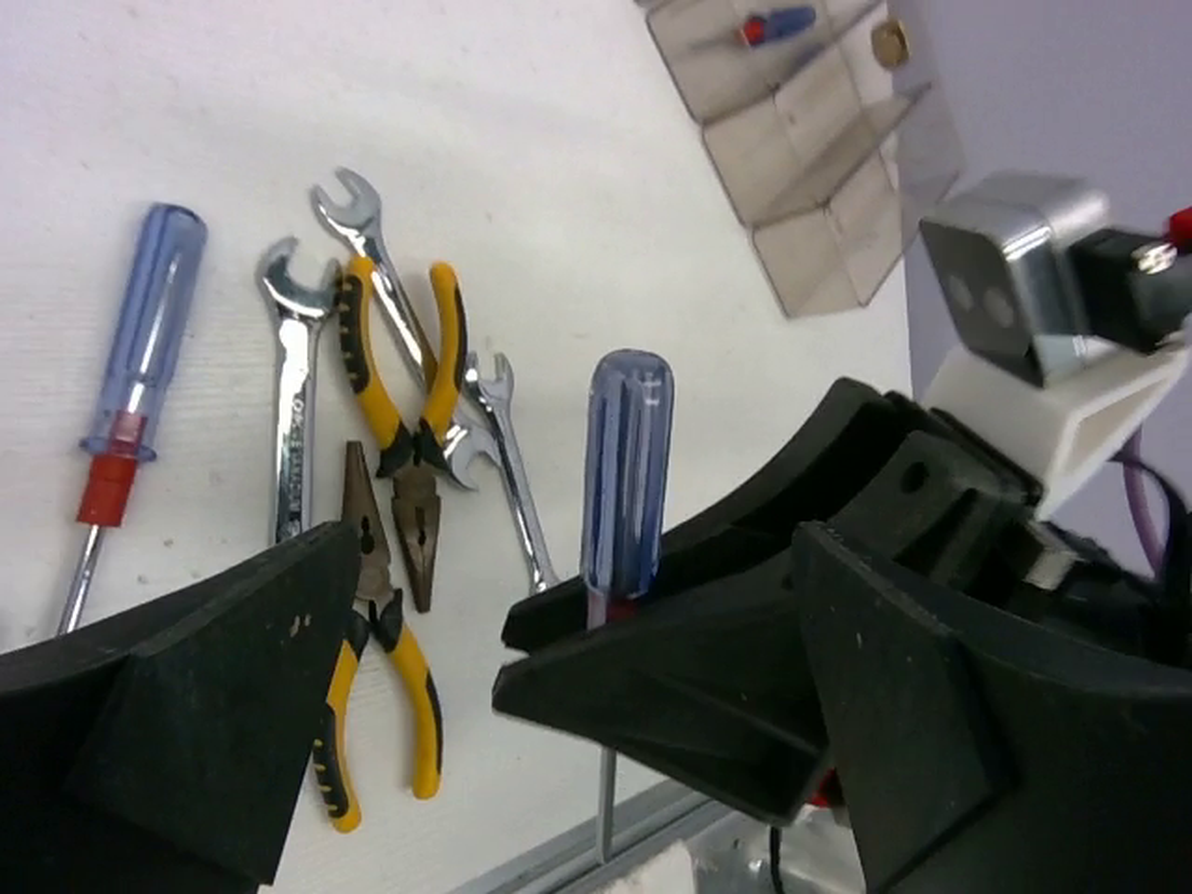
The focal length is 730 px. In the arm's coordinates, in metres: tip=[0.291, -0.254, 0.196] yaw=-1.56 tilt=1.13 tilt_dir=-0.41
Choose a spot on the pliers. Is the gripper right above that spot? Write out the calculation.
Pliers: at (382, 624)
Spot straight below the gripper: (272, 527)
Gap right in the image ≈ 0.046 m
Gap up in the image ≈ -0.042 m
Image right, in the arm's axes = (cos(yaw), sin(yaw)) = (cos(-1.56), sin(-1.56)) = (0.011, -1.000)
Image up, in the arm's axes = (-sin(yaw), cos(yaw)) = (1.000, 0.011)
Move = gap right * image right + gap up * image up = 0.046 * (0.011, -1.000) + (-0.042) * (1.000, 0.011) = (-0.041, -0.046) m
Target = tip + move = (0.291, -0.254) + (-0.041, -0.046) = (0.250, -0.300) m
Length of the move = sqrt((-0.041)^2 + (-0.046)^2) = 0.062 m
Lined up (within 0.02 m)? 0.062 >= 0.02, so no
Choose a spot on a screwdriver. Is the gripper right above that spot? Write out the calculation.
Screwdriver: at (159, 289)
Spot straight below the gripper: (272, 527)
Gap right in the image ≈ -0.049 m
Gap up in the image ≈ 0.085 m
Image right, in the arm's axes = (cos(yaw), sin(yaw)) = (cos(-1.56), sin(-1.56)) = (0.011, -1.000)
Image up, in the arm's axes = (-sin(yaw), cos(yaw)) = (1.000, 0.011)
Move = gap right * image right + gap up * image up = -0.049 * (0.011, -1.000) + 0.085 * (1.000, 0.011) = (0.084, 0.050) m
Target = tip + move = (0.291, -0.254) + (0.084, 0.050) = (0.375, -0.204) m
Length of the move = sqrt(0.084^2 + 0.050^2) = 0.098 m
Lined up (within 0.02 m)? 0.098 >= 0.02, so no
